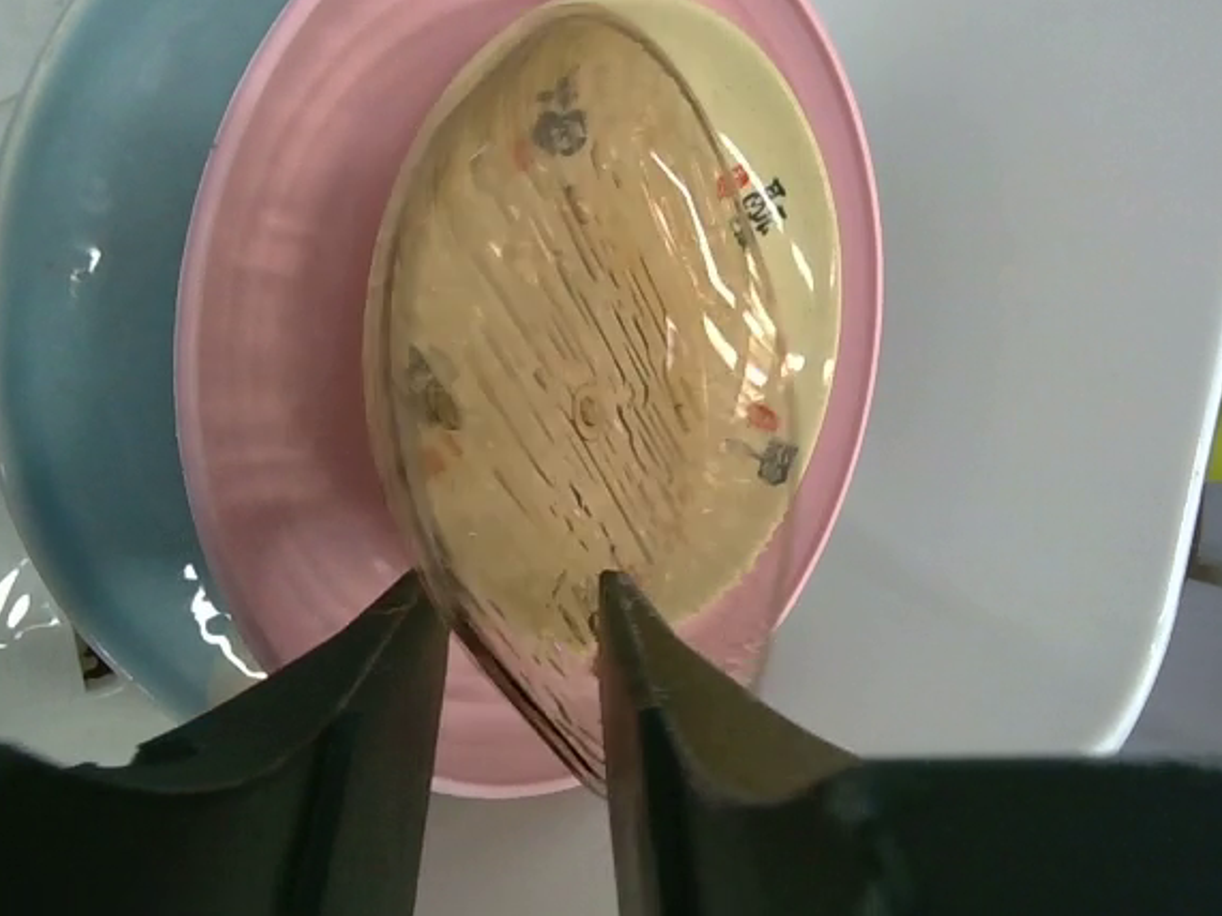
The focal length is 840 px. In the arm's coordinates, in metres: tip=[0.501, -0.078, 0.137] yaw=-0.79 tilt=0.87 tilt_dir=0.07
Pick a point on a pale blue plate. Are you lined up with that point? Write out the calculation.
Pale blue plate: pixel (157, 39)
Spot straight below the gripper: (450, 543)
Error right in the picture ≈ -0.044 m
Error up in the picture ≈ 0.090 m
Picture right, in the arm's axes = (cos(yaw), sin(yaw)) = (cos(-0.79), sin(-0.79)) = (0.704, -0.710)
Picture up, in the arm's axes = (-sin(yaw), cos(yaw)) = (0.710, 0.704)
Move = error right * picture right + error up * picture up = -0.044 * (0.704, -0.710) + 0.090 * (0.710, 0.704) = (0.033, 0.095) m
New position = tip + move = (0.501, -0.078) + (0.033, 0.095) = (0.534, 0.017) m
Distance to move = sqrt(0.033^2 + 0.095^2) = 0.101 m
Lined up (within 0.02 m)? 0.101 >= 0.02, so no
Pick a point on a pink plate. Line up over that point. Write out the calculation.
Pink plate: pixel (343, 82)
Spot straight below the gripper: (450, 543)
Error right in the picture ≈ -0.015 m
Error up in the picture ≈ 0.085 m
Picture right, in the arm's axes = (cos(yaw), sin(yaw)) = (cos(-0.79), sin(-0.79)) = (0.704, -0.710)
Picture up, in the arm's axes = (-sin(yaw), cos(yaw)) = (0.710, 0.704)
Move = error right * picture right + error up * picture up = -0.015 * (0.704, -0.710) + 0.085 * (0.710, 0.704) = (0.050, 0.070) m
New position = tip + move = (0.501, -0.078) + (0.050, 0.070) = (0.551, -0.008) m
Distance to move = sqrt(0.050^2 + 0.070^2) = 0.086 m
Lined up before the move (within 0.02 m)? 0.086 >= 0.02, so no
